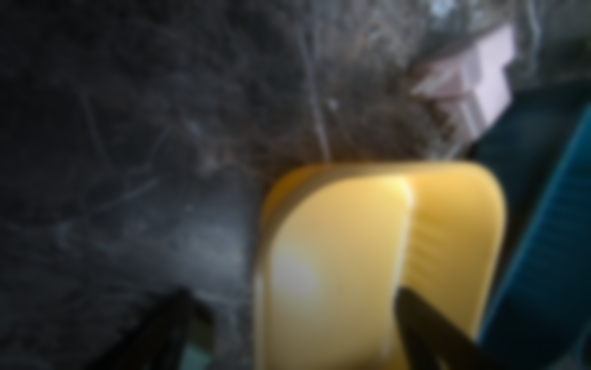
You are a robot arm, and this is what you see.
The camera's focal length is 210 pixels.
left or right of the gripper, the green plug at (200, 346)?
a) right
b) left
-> b
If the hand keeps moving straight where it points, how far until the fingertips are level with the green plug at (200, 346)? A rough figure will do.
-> 19 mm.
